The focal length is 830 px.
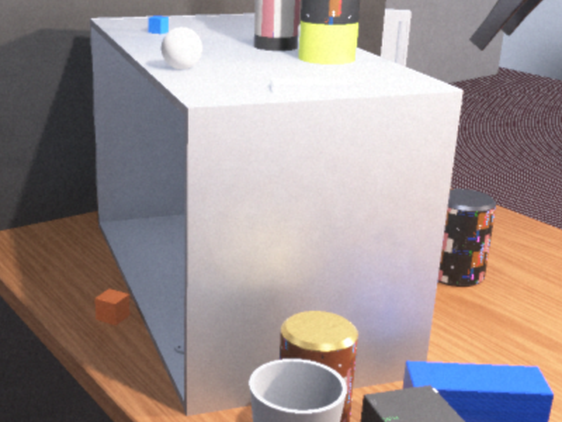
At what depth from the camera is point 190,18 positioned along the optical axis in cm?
113.4

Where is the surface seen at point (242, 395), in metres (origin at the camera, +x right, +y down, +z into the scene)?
(-0.038, 0.180, 0.807)

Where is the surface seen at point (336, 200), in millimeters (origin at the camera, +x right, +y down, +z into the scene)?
(50, -9, 767)

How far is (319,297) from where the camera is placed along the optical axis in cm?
79.8

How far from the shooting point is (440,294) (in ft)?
3.501

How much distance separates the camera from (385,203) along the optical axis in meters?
0.787

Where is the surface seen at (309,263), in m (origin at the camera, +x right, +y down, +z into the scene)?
(0.027, 0.049, 0.781)

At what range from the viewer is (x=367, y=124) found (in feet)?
2.462

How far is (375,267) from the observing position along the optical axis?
810 mm

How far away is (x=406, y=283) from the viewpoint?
830mm

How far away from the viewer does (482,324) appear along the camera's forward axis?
3.280ft

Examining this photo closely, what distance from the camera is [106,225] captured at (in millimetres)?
1199
